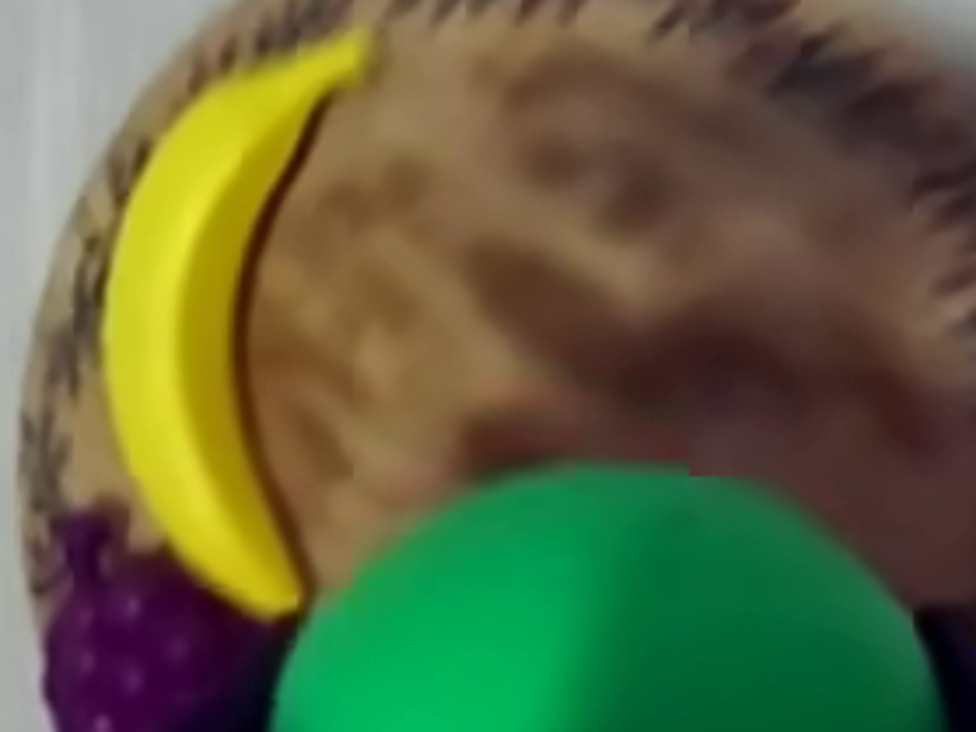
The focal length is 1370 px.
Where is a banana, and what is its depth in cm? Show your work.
Pixel: (211, 180)
Edges: (188, 566), (250, 73)
Size in pixels = √((250 - 188)² + (566 - 73)²) = 497 px
Physical size ≈ 12.7 cm
Depth = focal length · physical size / size in pixels = 1370 · 12.7 / 497 = 35.0 cm
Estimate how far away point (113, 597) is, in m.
0.33
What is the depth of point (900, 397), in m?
0.30
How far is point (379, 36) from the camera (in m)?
0.34
